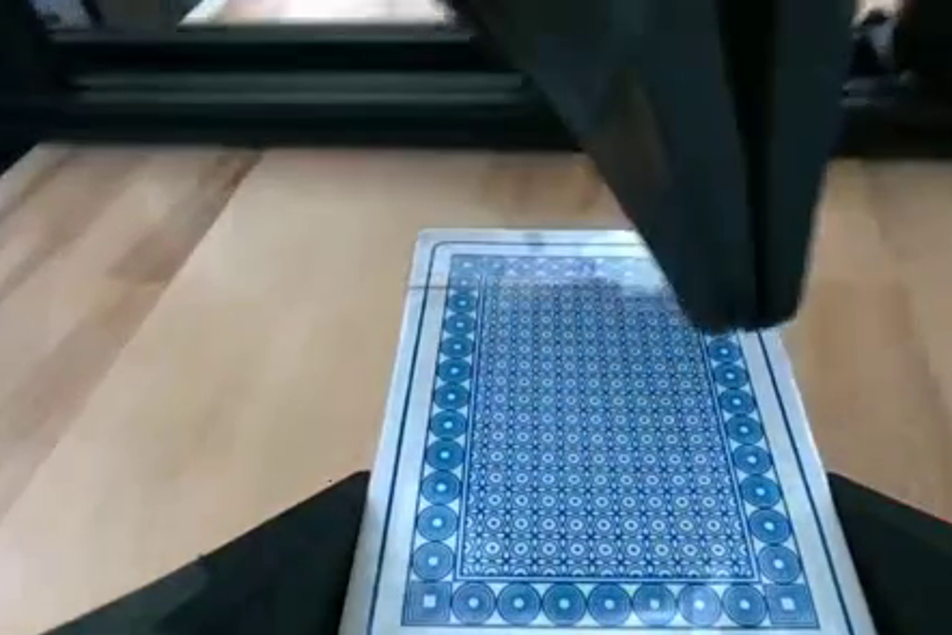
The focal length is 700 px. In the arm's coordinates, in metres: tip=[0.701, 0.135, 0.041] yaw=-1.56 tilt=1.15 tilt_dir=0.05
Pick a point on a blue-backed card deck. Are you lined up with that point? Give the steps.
Blue-backed card deck: at (608, 485)
Where the gripper would land, going straight down: (606, 509)
Gap right in the image ≈ 0.000 m
Gap up in the image ≈ 0.000 m
Image right, in the arm's axes = (cos(yaw), sin(yaw)) = (cos(-1.56), sin(-1.56)) = (0.011, -1.000)
Image up, in the arm's axes = (-sin(yaw), cos(yaw)) = (1.000, 0.011)
Move = gap right × image right + gap up × image up = 0.000 × (0.011, -1.000) + 0.000 × (1.000, 0.011) = (0.000, 0.000) m
New position = tip + move = (0.701, 0.135) + (0.000, 0.000) = (0.701, 0.135) m
Distance to move = √(0.000² + 0.000²) = 0.000 m
Lined up (within 0.02 m)? 0.000 < 0.02, so yes
